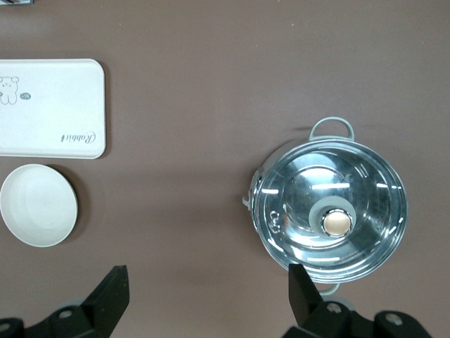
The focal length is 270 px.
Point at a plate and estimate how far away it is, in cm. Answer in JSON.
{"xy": [39, 203], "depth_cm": 65.2}
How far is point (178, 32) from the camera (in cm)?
57.2
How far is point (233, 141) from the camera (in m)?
0.58
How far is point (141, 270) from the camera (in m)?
0.64
